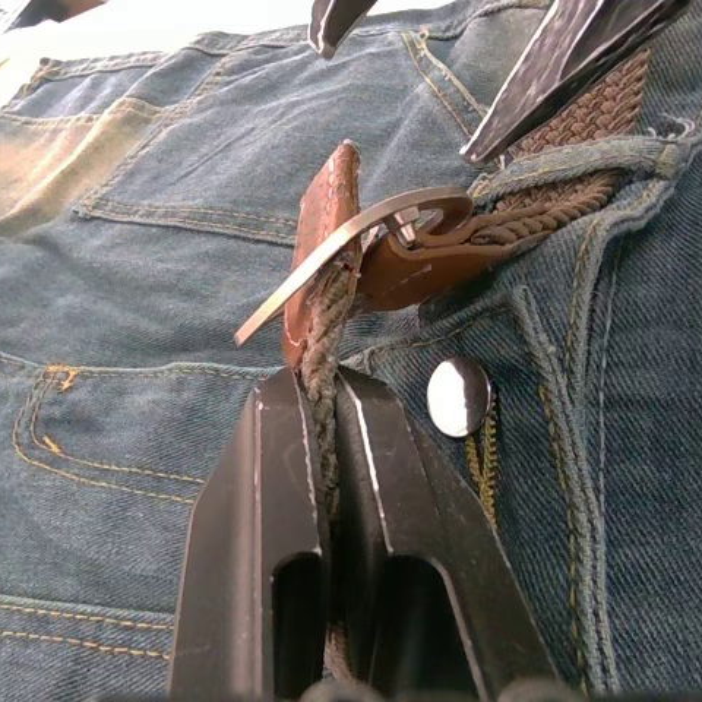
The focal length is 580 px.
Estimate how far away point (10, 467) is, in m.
0.174
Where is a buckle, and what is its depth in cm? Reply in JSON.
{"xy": [344, 237], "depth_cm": 8.8}
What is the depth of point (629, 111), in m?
0.147
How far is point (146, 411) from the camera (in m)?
0.167
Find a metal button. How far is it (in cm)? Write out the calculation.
Location: (458, 394)
Endpoints: (438, 429), (477, 364)
Size in pixels = sqrt((477 - 438)^2 + (429 - 364)^2) = 76 px
Real size: about 1.5 cm
Distance = focal length * real size / size in pixels = 580 * 1.5 / 76 = 11.4 cm
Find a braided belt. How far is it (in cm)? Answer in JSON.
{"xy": [591, 117], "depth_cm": 15.0}
